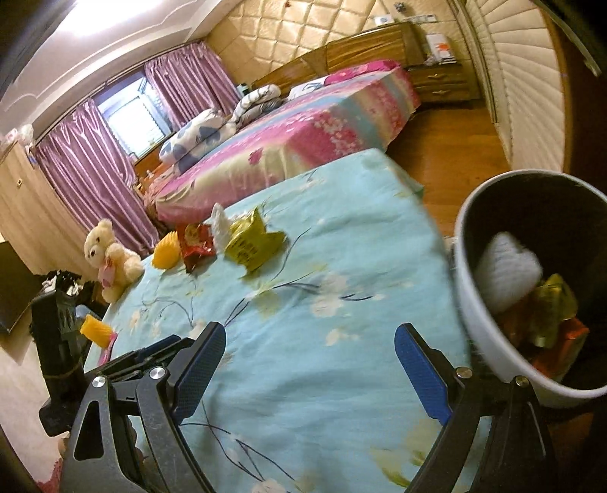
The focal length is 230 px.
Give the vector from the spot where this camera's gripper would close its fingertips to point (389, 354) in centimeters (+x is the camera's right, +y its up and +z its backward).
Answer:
(5.0, -2.1, -0.8)

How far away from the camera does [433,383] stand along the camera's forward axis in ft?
0.223

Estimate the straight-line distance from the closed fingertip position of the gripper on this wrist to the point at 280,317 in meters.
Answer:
0.077

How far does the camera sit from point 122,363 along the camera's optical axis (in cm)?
16.7

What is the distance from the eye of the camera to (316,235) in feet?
0.826

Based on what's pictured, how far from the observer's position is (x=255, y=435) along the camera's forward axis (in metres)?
0.137

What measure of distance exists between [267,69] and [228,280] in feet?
9.857

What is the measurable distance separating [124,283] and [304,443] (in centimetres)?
65.1

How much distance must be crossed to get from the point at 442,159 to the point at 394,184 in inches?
42.73

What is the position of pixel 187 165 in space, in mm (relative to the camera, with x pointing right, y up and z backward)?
(-916, 741, -1517)

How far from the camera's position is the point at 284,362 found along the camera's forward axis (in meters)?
0.171

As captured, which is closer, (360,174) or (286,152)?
(360,174)

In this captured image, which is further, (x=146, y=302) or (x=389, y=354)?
(x=146, y=302)

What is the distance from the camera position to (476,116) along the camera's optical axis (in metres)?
1.152

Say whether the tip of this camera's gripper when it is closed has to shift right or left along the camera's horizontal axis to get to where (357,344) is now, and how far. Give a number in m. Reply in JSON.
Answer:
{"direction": "right", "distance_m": 0.032}

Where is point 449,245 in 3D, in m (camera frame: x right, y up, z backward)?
(0.117, 0.015, -0.171)

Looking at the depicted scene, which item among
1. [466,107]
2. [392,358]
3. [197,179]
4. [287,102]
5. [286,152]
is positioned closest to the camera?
[392,358]

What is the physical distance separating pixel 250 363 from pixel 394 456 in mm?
136

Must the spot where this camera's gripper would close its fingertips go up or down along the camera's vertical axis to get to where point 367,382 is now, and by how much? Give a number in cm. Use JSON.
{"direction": "down", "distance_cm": 3.8}

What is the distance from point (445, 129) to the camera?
1.197 metres

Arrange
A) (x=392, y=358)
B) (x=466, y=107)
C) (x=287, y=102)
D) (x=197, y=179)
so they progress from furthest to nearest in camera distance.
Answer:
(x=287, y=102), (x=466, y=107), (x=197, y=179), (x=392, y=358)

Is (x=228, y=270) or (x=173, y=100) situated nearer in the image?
(x=228, y=270)

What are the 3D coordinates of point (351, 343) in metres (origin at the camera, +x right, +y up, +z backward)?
(0.030, -0.055, -0.156)

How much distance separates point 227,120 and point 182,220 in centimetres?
103.4

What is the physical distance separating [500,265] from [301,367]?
0.166 m

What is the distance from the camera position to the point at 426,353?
0.080 meters

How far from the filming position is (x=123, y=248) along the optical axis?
1.676 feet
